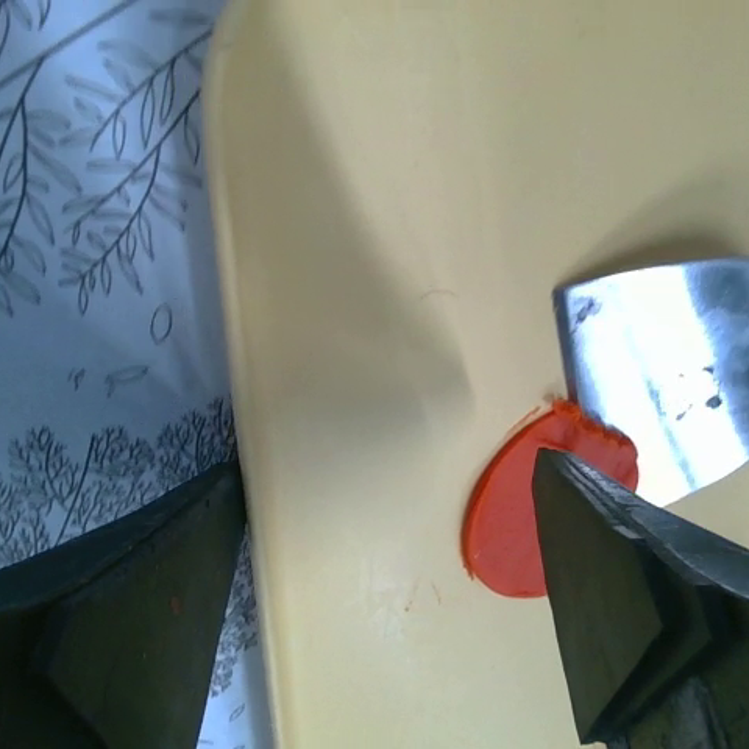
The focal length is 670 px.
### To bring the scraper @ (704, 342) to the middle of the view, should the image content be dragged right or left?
left

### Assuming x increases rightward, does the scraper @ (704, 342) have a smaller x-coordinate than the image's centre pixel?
no

